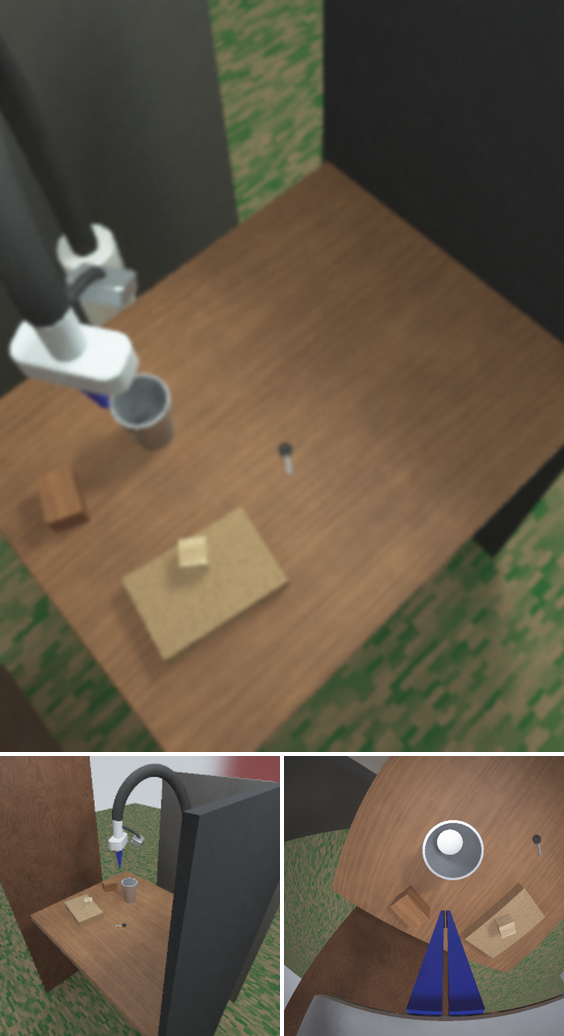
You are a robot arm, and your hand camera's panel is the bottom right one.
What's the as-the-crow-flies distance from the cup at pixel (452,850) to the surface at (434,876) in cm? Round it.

7

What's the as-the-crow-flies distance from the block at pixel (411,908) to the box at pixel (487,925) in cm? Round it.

17

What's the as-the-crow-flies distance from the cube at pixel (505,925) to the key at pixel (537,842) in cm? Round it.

19

